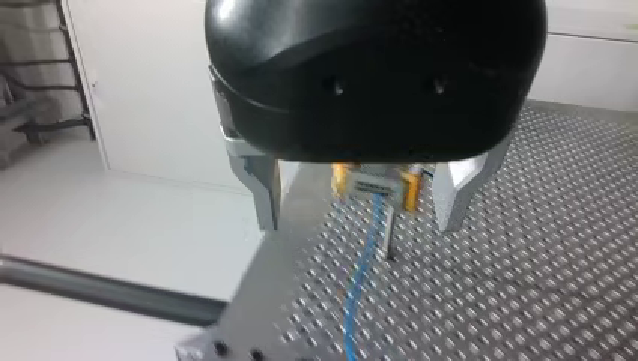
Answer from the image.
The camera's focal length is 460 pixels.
Measured from the camera, pixel 339,251 is forty-eight centimetres away.
Measured from the camera, pixel 301,206 is fifty-five centimetres away.
Measured from the camera, pixel 382,276 is forty-five centimetres away.
Measured from the camera, pixel 20,161 is one hundred ninety-one centimetres away.
